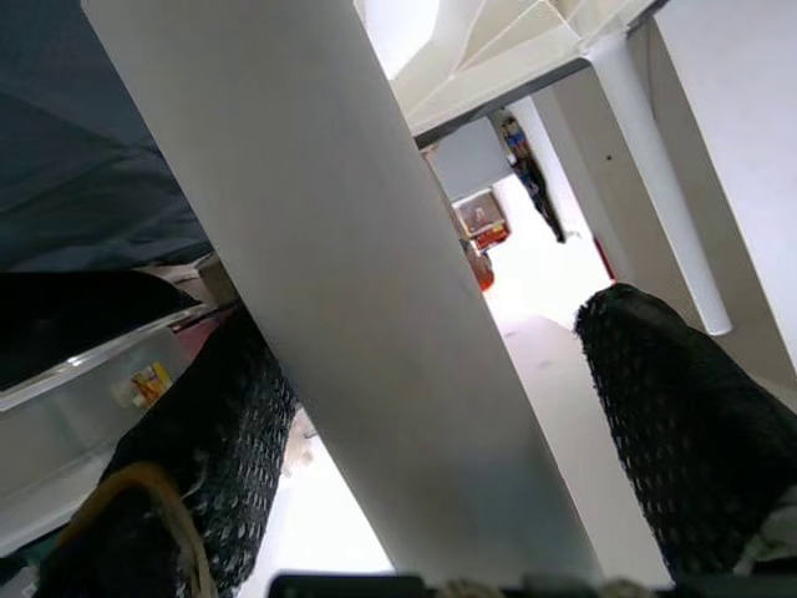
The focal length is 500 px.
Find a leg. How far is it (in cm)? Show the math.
Position in the image: (338, 287)
Endpoints: (263, 331), (451, 228)
Size in pixels = sqrt((451 - 263)^2 + (331 - 228)^2) = 214 px
Physical size ≈ 3.3 cm
Distance = focal length * physical size / size in pixels = 500 * 3.3 / 214 = 7.7 cm
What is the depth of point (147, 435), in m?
0.061
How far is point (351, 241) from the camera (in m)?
0.069
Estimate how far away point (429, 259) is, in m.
0.073
